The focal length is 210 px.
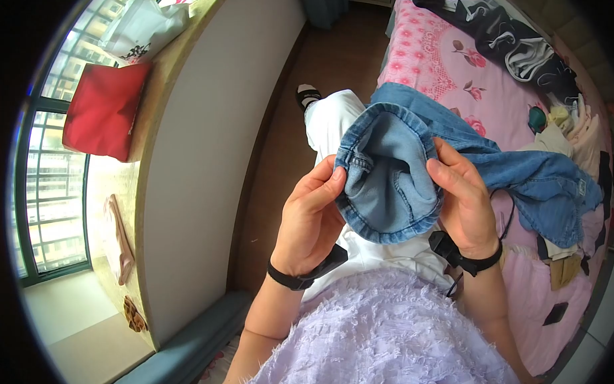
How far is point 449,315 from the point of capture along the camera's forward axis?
0.581ft

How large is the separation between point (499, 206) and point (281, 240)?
1.853 feet

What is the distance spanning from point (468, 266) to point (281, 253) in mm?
235

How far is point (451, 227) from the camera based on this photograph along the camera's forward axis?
0.659ft

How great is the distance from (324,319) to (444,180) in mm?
219

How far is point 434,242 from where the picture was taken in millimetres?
250

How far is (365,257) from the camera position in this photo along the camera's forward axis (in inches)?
14.59

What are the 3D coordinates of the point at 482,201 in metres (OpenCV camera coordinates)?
(0.167, 0.006, 0.144)

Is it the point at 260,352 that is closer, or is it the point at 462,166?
the point at 462,166

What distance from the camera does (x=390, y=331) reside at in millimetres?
189

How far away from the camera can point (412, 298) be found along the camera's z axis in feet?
0.778

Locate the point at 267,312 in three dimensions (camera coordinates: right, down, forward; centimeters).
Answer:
(-6.5, 18.1, 27.3)

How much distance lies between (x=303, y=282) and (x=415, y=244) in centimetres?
21.3

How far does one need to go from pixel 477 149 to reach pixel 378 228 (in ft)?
1.210

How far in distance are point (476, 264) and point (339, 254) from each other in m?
0.189

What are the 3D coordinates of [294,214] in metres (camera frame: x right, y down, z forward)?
(-0.013, 0.023, 0.212)

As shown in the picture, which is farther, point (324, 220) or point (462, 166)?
point (324, 220)

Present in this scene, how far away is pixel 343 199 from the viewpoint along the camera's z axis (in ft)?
0.774

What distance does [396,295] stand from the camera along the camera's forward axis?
0.807 ft

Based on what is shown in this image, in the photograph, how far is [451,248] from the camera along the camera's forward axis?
22.3cm
